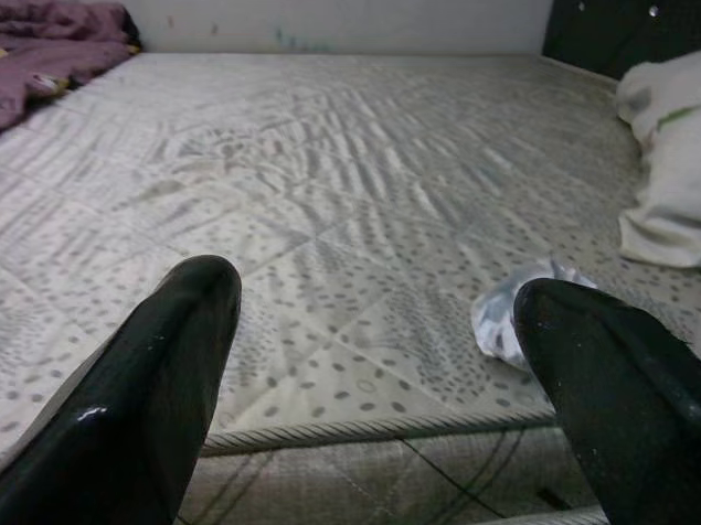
Between pixel (x=234, y=421) and pixel (x=226, y=306), the one that comes first in depth is pixel (x=226, y=306).
The photo places pixel (x=636, y=314) at a depth of 0.073 m.
The camera is separated from pixel (x=180, y=139) by 0.651 m.
Between pixel (x=542, y=244) and pixel (x=552, y=192), the one lying at greater depth is pixel (x=552, y=192).
The distance from the camera to pixel (x=108, y=286) is 0.351 m.
The vector from pixel (x=180, y=139) to pixel (x=552, y=192) has a length of 0.510 m.
